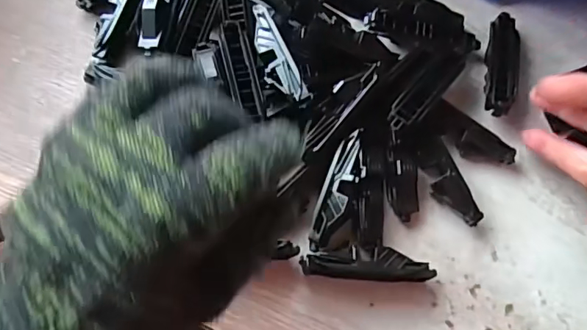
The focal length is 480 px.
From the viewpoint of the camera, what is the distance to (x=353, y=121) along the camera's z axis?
12.42 inches

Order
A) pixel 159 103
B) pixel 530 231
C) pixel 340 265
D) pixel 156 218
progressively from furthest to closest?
pixel 530 231, pixel 340 265, pixel 159 103, pixel 156 218

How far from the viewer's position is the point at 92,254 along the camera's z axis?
181 millimetres

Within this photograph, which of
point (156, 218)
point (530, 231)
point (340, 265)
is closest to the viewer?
point (156, 218)

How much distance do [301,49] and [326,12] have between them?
0.04m

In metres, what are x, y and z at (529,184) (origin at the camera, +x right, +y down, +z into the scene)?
(0.158, 0.013, 0.342)

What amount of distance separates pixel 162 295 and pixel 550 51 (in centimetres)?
33.0

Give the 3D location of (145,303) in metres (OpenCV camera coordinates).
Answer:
(-0.059, 0.054, 0.186)

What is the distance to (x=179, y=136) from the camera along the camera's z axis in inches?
7.58

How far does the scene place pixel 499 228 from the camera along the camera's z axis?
0.33 metres

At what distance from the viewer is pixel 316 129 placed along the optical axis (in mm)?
306

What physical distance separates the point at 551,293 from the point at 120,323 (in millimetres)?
269

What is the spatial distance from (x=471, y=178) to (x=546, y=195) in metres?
0.05

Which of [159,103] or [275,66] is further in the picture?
[275,66]

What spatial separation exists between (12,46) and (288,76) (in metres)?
0.20

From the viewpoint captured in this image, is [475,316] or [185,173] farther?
[475,316]

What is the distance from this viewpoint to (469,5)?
0.37 metres

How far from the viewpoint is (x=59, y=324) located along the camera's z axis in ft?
0.63

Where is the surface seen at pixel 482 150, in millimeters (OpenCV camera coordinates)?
(124, -10, 333)

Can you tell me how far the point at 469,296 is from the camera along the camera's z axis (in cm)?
31.8

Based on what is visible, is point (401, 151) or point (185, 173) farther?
point (401, 151)

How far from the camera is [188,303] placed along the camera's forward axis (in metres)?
0.20

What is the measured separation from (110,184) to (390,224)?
0.20 meters
